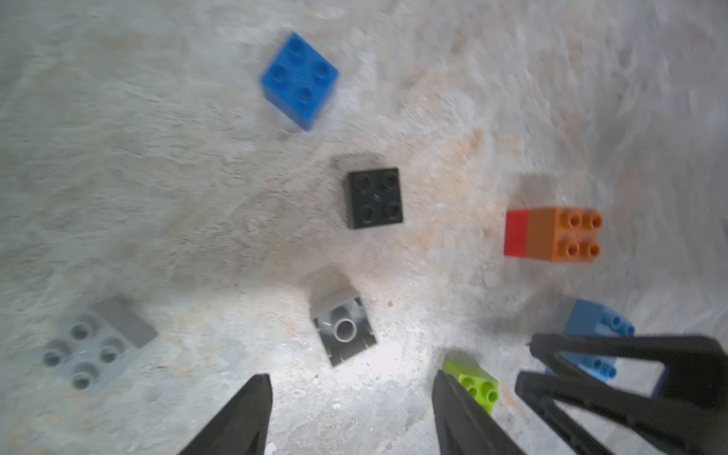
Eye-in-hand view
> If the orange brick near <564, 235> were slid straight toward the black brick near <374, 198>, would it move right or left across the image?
Left
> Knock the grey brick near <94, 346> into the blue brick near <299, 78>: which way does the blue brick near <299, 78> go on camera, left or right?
Right
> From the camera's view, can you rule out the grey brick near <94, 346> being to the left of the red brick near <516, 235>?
No
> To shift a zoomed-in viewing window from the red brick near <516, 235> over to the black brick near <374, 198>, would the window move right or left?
Left
